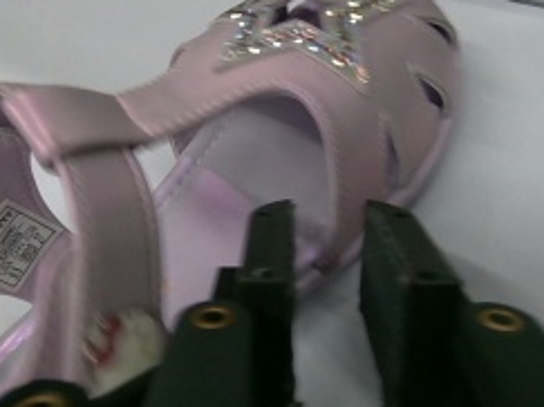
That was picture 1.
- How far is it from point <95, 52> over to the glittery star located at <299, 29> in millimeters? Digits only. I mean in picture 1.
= 145
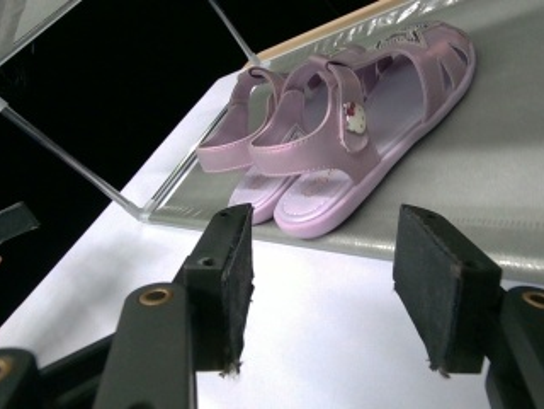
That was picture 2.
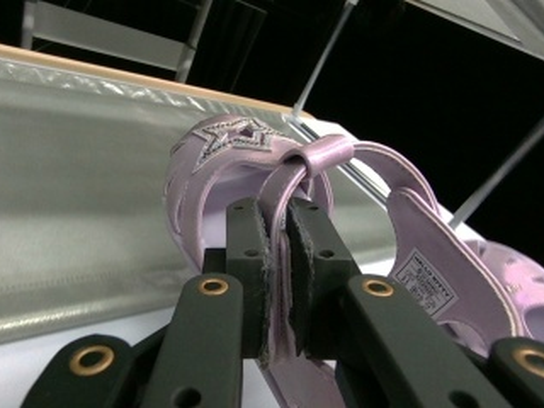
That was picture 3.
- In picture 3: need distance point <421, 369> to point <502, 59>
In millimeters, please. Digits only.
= 1388
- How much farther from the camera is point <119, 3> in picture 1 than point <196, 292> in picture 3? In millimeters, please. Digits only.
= 160
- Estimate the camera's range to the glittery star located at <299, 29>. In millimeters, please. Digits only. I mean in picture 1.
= 97
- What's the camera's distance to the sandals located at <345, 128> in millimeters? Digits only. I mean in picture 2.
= 178
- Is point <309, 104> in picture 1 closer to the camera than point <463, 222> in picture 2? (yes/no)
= Yes.
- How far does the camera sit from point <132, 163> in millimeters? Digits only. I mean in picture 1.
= 74
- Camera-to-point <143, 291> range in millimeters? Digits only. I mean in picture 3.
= 180
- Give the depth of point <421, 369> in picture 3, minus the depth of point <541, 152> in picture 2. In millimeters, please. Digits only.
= -106
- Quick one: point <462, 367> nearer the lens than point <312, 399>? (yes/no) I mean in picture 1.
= Yes.
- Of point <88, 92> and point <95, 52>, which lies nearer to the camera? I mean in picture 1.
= point <88, 92>
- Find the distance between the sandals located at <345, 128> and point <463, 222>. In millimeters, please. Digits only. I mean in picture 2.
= 69
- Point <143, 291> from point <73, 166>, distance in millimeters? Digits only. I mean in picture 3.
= 114
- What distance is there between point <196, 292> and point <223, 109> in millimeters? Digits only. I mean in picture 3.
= 394
